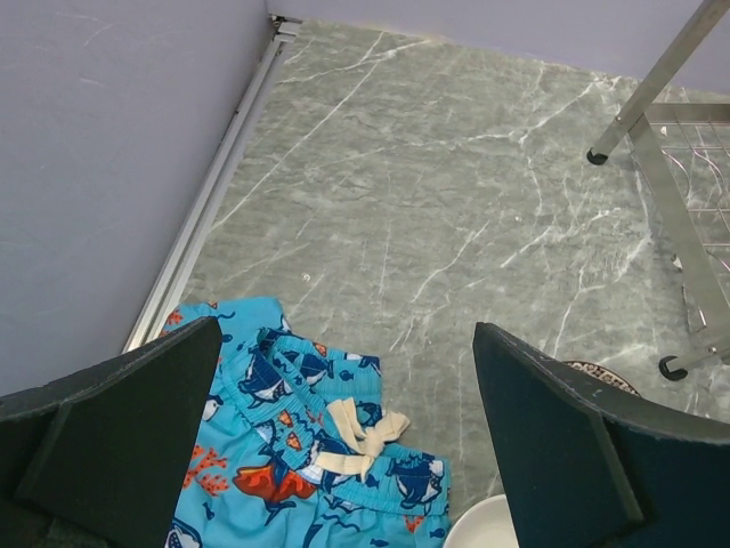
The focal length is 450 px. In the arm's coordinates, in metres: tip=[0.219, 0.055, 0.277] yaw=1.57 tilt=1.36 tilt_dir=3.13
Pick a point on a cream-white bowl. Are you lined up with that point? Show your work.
Cream-white bowl: pixel (485, 525)
Spot straight below the gripper: (343, 437)
Error right in the picture ≈ 0.109 m
Error up in the picture ≈ -0.063 m
Picture right, in the arm's axes = (cos(yaw), sin(yaw)) = (cos(1.57), sin(1.57)) = (0.001, 1.000)
Picture up, in the arm's axes = (-sin(yaw), cos(yaw)) = (-1.000, 0.001)
Move = error right × picture right + error up × picture up = 0.109 × (0.001, 1.000) + (-0.063) × (-1.000, 0.001) = (0.063, 0.109) m
Target = tip + move = (0.219, 0.055) + (0.063, 0.109) = (0.282, 0.164) m
Length of the move = √(0.063² + 0.109²) = 0.126 m
Lined up (within 0.02 m)? 0.126 ≥ 0.02, so no
